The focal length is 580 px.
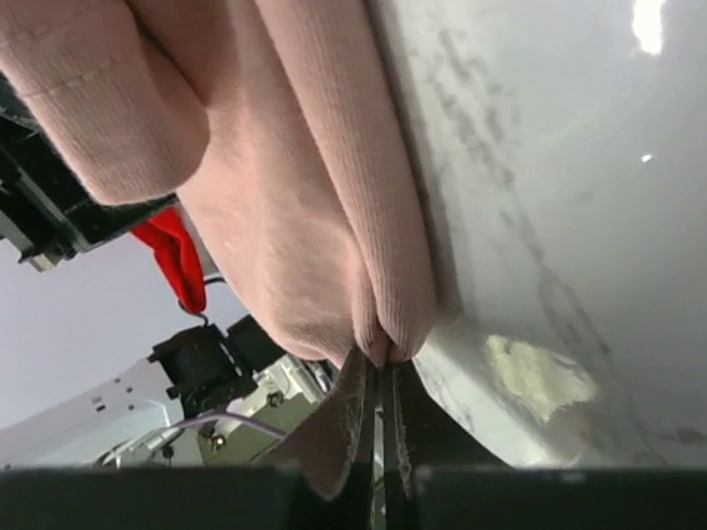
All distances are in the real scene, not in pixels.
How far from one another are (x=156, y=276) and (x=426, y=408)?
862 millimetres

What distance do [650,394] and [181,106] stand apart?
8.5cm

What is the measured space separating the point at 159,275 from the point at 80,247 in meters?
0.62

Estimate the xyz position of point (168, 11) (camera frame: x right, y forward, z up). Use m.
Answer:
(-0.028, 0.090, 0.039)

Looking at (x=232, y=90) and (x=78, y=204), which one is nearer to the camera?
(x=232, y=90)

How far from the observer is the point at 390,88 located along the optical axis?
0.270 feet

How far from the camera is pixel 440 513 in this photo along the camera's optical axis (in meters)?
0.03

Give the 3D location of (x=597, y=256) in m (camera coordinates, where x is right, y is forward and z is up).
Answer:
(0.027, 0.062, 0.001)

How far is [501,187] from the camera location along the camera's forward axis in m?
0.07

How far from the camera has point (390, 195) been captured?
9.2cm

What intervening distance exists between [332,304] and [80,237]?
21.5 cm

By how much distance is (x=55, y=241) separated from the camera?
0.30 m

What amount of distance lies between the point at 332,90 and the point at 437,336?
0.08 metres

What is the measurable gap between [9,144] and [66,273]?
60.6 cm

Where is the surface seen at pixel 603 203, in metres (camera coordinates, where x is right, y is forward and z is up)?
(0.025, 0.056, 0.006)

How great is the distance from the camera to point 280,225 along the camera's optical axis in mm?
119

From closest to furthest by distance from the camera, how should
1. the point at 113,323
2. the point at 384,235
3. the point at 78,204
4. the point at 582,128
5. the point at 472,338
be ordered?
the point at 582,128 → the point at 384,235 → the point at 472,338 → the point at 78,204 → the point at 113,323

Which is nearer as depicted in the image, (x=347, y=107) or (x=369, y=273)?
(x=347, y=107)

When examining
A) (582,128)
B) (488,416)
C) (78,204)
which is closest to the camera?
(582,128)

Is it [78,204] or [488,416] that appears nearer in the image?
[488,416]

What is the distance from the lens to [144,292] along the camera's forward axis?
0.90 m

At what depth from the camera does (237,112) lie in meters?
0.10

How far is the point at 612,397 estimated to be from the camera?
0.08 metres
